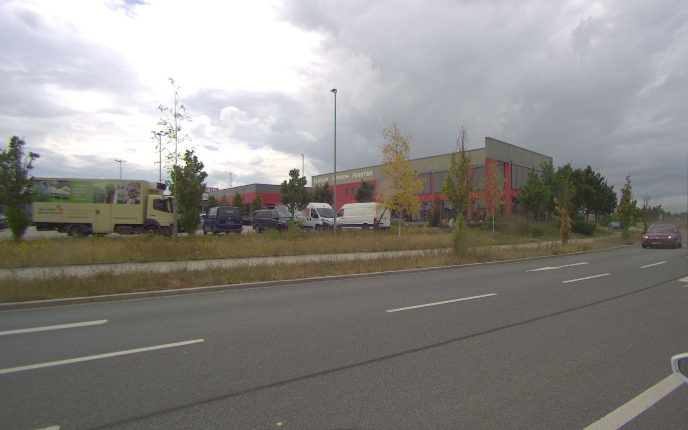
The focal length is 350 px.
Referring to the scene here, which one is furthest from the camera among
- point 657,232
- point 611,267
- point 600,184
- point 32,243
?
point 600,184

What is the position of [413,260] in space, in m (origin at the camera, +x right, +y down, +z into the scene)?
(2.35, 1.46, 12.45)

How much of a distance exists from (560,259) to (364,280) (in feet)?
32.5

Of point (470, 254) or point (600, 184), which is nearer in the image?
point (470, 254)

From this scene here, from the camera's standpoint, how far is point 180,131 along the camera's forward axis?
1521 cm

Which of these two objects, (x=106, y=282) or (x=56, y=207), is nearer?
(x=106, y=282)

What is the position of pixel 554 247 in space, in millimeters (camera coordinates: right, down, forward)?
(10801, 1471, 18364)

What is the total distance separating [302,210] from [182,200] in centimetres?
1052

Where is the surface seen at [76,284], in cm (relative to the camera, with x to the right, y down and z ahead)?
(-565, 134, 737)

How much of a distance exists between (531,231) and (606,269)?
82.5 feet

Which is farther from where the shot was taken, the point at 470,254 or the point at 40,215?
the point at 40,215

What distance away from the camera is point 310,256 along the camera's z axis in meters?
14.3

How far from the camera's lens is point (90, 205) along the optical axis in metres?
20.7

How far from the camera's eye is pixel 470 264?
1277 cm

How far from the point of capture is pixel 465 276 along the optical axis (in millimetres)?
10060

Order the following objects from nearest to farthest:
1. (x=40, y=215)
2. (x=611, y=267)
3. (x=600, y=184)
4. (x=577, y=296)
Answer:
(x=577, y=296) < (x=611, y=267) < (x=40, y=215) < (x=600, y=184)

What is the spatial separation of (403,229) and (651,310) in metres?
23.6

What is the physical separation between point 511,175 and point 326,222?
3504 cm

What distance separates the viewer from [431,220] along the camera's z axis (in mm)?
38524

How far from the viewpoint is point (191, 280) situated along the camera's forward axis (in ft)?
27.4

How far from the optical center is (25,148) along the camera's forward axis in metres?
16.8

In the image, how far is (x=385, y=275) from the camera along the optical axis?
33.4 ft

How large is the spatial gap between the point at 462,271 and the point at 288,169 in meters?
16.1
